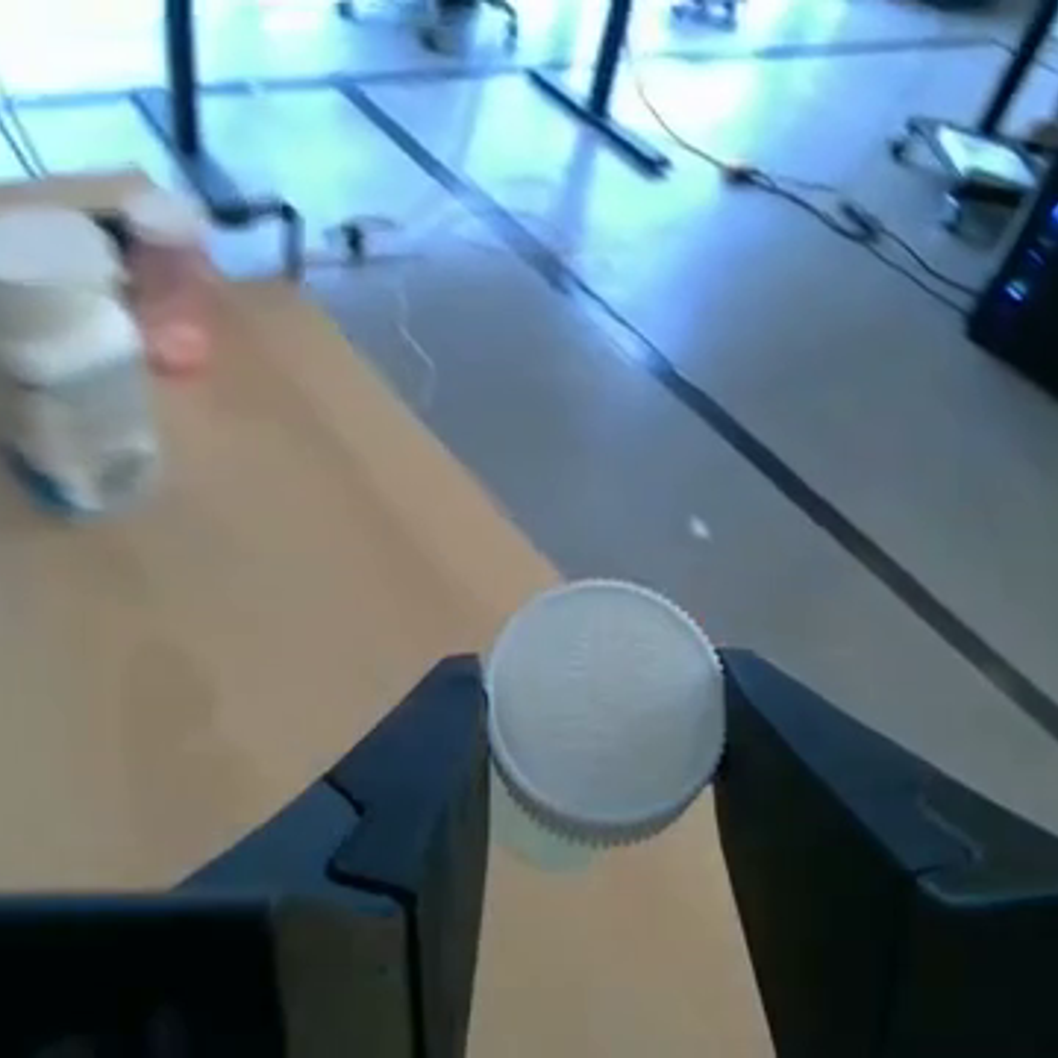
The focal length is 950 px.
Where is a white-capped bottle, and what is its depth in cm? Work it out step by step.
Location: (598, 706)
Endpoints: (588, 579), (616, 845)
Apparent span = √((616 - 588)² + (845 - 579)²) = 267 px
Real span ≈ 2.8 cm
Depth = focal length × real span / apparent span = 950 × 2.8 / 267 = 10.0 cm
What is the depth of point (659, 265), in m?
2.658
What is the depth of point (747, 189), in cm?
312.4
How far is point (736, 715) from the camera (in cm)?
9.1
